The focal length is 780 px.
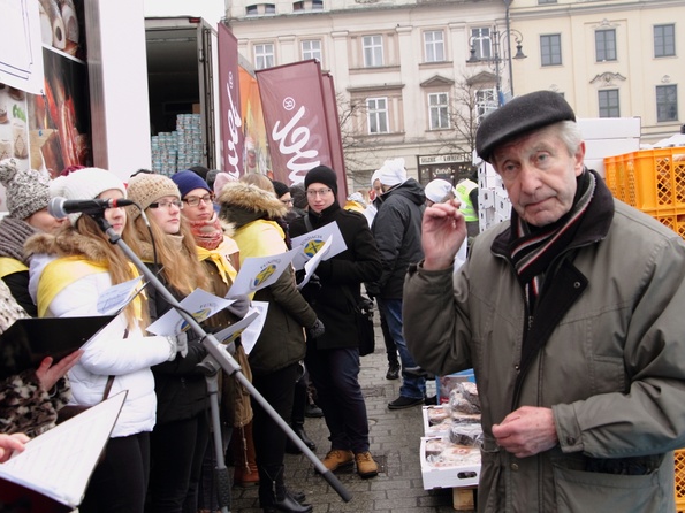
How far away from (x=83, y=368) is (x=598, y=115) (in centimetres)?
5049

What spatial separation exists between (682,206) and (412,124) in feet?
145

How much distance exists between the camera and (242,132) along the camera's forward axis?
28.7 ft

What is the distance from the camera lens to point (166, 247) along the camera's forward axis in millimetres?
3785

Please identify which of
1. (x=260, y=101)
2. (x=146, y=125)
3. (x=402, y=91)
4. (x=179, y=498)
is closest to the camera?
(x=179, y=498)

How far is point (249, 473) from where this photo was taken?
579 cm

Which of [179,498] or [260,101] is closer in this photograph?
[179,498]

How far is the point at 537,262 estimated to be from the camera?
2173mm

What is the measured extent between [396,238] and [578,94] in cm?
4539

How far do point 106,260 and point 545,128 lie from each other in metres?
1.94

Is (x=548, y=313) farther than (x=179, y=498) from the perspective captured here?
No

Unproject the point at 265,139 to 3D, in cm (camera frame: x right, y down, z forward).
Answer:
(-111, -168, 1118)

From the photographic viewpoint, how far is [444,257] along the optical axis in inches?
94.0

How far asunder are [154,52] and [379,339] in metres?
5.15

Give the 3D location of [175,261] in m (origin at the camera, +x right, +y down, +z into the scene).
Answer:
(-0.81, 0.03, 3.78)

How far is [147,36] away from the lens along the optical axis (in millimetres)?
8379

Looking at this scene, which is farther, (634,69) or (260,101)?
(634,69)

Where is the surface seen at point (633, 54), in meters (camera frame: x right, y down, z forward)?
(18.26, -12.67, 49.08)

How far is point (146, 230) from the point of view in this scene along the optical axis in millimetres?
3796

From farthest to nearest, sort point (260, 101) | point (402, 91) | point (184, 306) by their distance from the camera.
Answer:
point (402, 91) → point (260, 101) → point (184, 306)

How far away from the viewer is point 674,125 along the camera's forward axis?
4989 cm

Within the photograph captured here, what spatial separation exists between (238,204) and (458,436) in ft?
6.76

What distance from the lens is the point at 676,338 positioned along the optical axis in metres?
1.97
